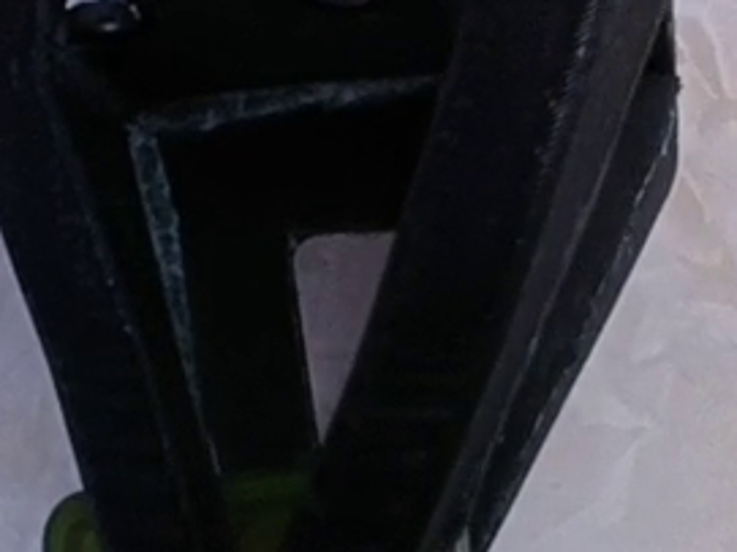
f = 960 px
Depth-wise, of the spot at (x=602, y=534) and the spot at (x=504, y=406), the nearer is the spot at (x=504, y=406).
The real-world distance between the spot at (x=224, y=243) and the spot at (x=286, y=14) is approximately three centimetres.
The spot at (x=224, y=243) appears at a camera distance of ten centimetres.
